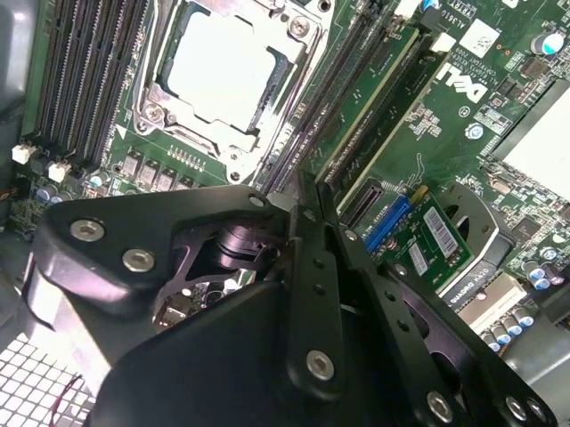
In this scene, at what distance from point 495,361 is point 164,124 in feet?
0.559

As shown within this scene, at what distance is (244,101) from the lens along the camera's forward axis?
17.0 cm

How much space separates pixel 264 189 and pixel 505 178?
126mm

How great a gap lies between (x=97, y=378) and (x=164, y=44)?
149 mm

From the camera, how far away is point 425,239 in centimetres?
15.5

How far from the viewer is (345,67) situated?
0.163m

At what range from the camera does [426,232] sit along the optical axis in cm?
15.7

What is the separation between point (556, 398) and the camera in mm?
192

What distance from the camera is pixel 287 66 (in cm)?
16.2

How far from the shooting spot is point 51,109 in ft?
0.610

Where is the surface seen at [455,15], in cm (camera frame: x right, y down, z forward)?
(7.4, -8.4, 15.0)

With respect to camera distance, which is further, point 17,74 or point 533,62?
point 17,74

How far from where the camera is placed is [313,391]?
0.197ft

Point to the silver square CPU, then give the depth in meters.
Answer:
(221,72), 0.164 meters

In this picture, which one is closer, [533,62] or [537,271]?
[533,62]

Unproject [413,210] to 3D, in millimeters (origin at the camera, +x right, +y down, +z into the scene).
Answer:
(65, 0, 177)

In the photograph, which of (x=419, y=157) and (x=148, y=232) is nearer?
(x=148, y=232)

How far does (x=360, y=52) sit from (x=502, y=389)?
0.454ft
